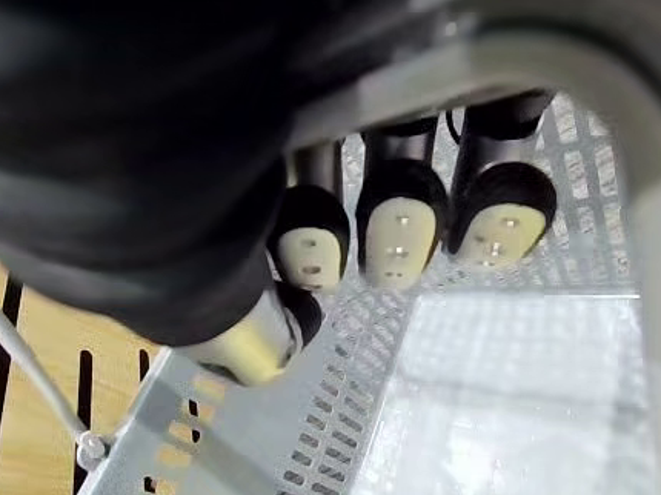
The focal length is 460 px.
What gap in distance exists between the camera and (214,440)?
9.09 inches

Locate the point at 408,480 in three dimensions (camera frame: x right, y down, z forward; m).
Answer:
(0.054, 0.161, 0.307)

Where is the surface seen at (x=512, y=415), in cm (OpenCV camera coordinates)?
(12.1, 11.2, 30.3)

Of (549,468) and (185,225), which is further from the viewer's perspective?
(549,468)

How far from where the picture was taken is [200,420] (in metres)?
0.23

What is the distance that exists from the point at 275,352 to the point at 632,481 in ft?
0.83

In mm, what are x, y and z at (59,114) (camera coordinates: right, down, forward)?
(-28, -13, 48)

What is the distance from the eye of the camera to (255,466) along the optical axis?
0.25m

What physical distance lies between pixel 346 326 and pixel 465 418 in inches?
4.18

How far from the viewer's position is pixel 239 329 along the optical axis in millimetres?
85

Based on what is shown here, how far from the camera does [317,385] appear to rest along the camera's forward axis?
0.29 metres

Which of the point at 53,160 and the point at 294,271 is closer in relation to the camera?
the point at 53,160

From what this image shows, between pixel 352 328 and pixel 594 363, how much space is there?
0.500 ft

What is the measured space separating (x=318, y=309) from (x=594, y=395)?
0.795 ft

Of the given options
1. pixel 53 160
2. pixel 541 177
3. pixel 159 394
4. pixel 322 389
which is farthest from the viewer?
pixel 322 389

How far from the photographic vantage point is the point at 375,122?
6.3 cm

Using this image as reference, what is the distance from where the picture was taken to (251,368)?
0.10m

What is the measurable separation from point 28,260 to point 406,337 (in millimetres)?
330

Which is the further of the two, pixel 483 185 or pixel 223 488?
pixel 223 488

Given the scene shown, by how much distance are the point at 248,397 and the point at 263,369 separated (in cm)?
16.3

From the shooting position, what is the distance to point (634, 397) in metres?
0.27

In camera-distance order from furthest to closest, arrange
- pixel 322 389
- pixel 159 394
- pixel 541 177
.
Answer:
1. pixel 322 389
2. pixel 159 394
3. pixel 541 177

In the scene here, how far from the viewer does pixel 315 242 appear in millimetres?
99
